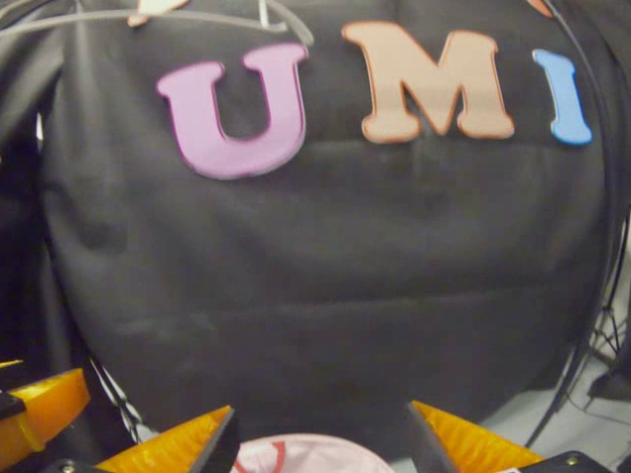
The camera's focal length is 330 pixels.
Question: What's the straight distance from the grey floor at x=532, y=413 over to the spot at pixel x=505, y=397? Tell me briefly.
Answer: About 43.7 centimetres, straight-line.

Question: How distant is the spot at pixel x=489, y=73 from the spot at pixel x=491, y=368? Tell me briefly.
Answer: The distance is about 83.5 centimetres.

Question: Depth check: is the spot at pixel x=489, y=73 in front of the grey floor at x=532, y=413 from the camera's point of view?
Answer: Yes.

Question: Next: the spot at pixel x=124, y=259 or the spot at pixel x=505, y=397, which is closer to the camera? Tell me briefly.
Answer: Looks like the spot at pixel x=124, y=259.

